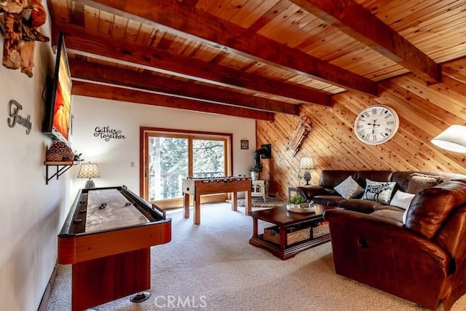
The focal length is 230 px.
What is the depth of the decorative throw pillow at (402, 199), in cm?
338.9
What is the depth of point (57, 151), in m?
1.96
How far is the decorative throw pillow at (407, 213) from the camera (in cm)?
185.2
